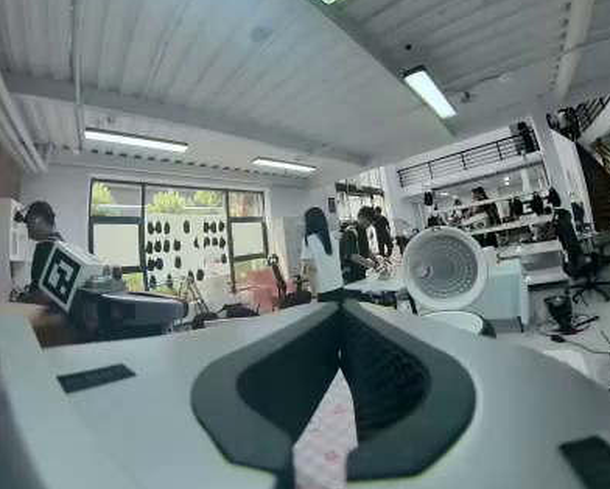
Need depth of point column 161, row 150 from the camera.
3.49 m

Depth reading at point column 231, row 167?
4.63 m

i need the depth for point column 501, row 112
2.52 m

